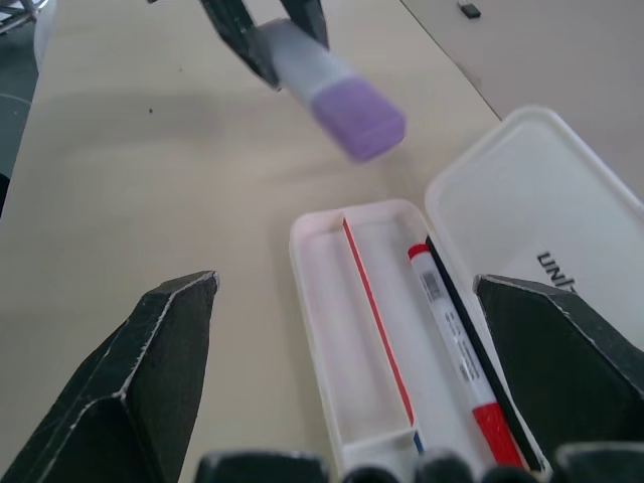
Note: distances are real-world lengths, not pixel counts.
How far apart, point to point, are the spot at pixel [158, 351] and the spot at pixel [135, 115]? A rough figure will do. -> Approximately 0.33 m
Less than 0.4 m from the camera: is that where the spot at pixel [526, 180] is? -> Yes
depth of the spot at pixel [312, 341]
A rough figure will do. -> Approximately 0.22 m
I'm trying to figure out if the spot at pixel [135, 115] or the spot at pixel [362, 260] is closer to the camera. Which? -> The spot at pixel [362, 260]
Which one is more in the foreground, the spot at pixel [278, 356] or the spot at pixel [586, 434]? -> The spot at pixel [586, 434]
How far away does the spot at pixel [158, 351] sit from the point where this was shot? A rough figure will do. -> Approximately 0.07 m
The spot at pixel [312, 341] to the spot at pixel [362, 260], how far? A rough figure will do. -> Approximately 0.06 m
need distance the spot at pixel [526, 180] to the spot at pixel [586, 434]
A rough figure will do. -> Approximately 0.18 m
